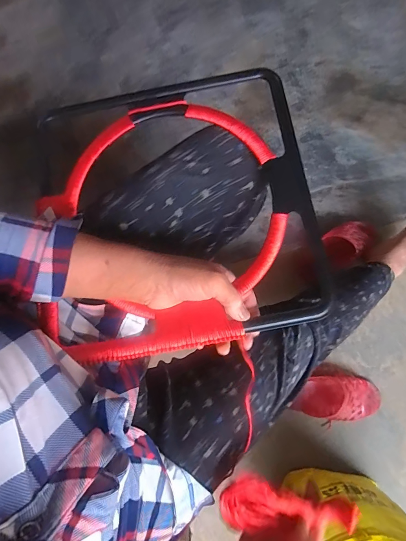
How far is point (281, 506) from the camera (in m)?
0.344
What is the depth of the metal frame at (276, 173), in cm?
37.4
